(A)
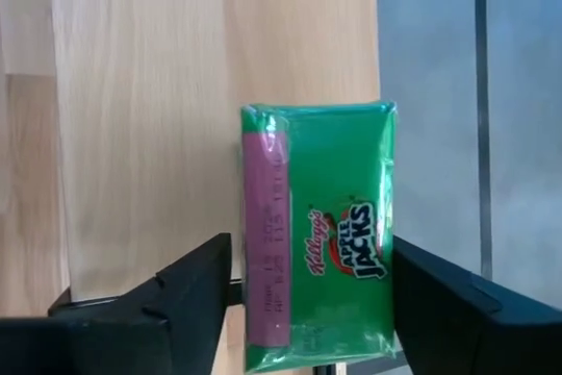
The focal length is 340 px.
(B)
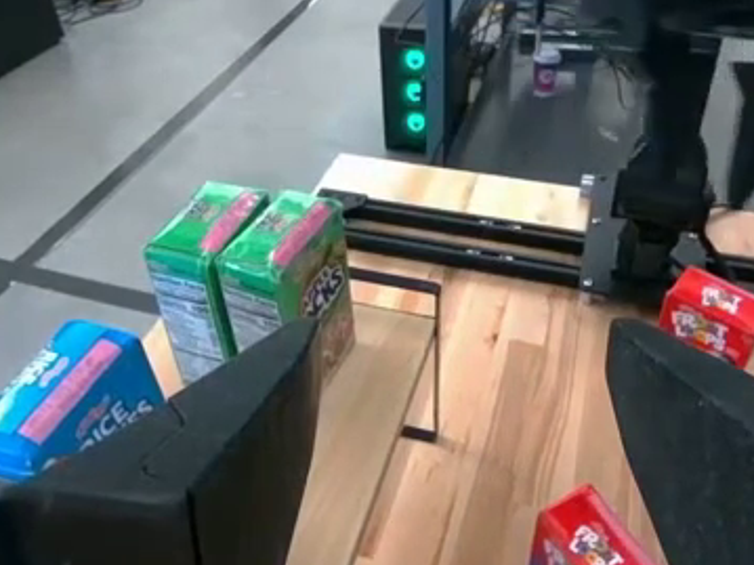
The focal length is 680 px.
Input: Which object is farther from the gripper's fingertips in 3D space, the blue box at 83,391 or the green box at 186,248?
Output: The green box
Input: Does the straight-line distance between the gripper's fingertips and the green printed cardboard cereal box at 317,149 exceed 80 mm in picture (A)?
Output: No
